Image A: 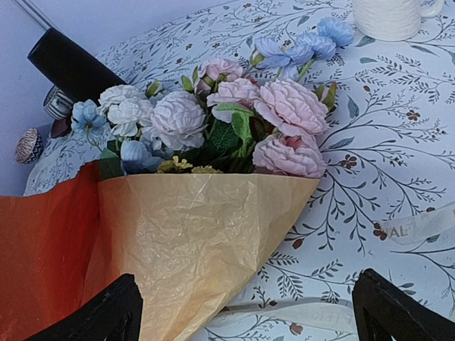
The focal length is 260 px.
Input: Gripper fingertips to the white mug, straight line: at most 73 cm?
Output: Yes.
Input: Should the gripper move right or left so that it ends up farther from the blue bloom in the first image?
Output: Left.
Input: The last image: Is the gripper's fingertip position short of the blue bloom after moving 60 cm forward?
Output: No.
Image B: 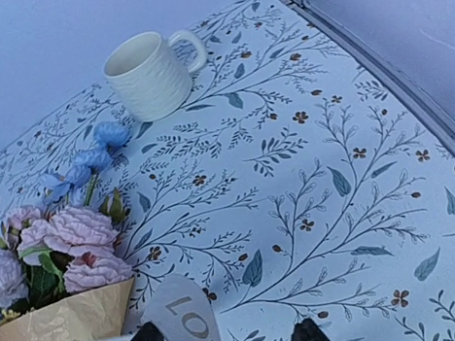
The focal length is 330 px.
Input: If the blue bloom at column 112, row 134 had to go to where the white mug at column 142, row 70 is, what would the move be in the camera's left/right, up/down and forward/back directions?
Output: Right 4.5 cm / up 7.3 cm / back 3.0 cm.
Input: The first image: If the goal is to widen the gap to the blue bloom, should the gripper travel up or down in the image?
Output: Down.
